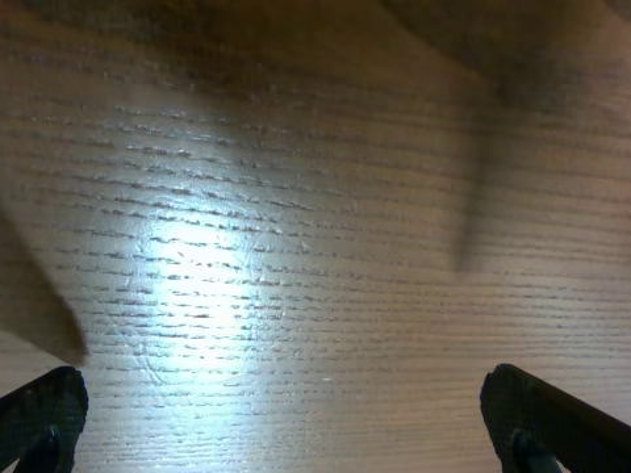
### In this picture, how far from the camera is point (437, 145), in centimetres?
9.2cm.

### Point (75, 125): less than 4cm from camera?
No

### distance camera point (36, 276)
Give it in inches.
Around 3.3in.

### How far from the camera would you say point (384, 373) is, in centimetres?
12.9cm.

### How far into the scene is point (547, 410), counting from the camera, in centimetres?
7.7cm.

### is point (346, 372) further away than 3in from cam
Yes

